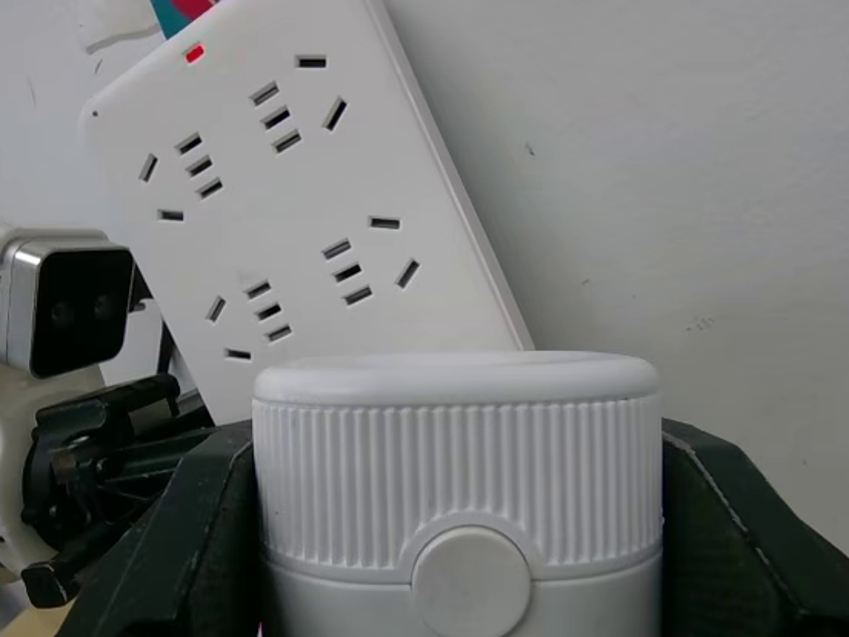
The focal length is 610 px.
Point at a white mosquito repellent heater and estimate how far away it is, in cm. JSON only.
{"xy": [460, 503], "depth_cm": 7.1}
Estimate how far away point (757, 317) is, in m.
0.186
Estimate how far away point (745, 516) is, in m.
0.065
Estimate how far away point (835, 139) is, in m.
0.156
